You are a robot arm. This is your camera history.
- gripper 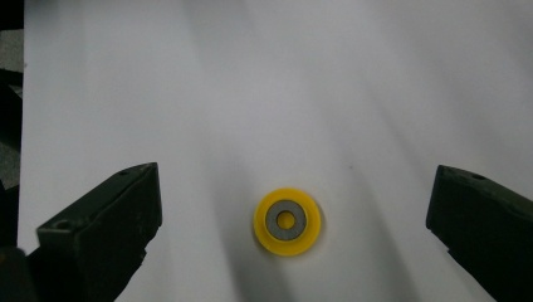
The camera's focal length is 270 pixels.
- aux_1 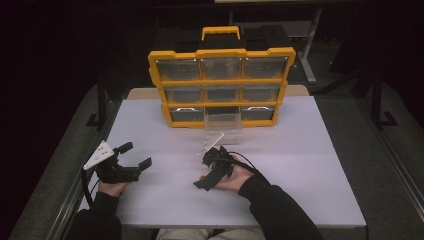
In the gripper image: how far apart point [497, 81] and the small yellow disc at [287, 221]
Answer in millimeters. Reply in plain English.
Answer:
Best guess: 128 mm.
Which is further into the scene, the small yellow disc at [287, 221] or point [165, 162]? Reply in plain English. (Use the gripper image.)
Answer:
point [165, 162]
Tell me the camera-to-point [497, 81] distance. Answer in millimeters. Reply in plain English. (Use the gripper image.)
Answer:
It's roughly 139 mm from the lens.
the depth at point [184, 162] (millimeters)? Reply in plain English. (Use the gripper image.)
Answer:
145 mm, roughly.
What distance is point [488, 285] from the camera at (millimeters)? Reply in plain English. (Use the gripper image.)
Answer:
Somewhere near 63 mm.
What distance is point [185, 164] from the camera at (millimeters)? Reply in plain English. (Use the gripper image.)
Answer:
I'd say 145 mm.
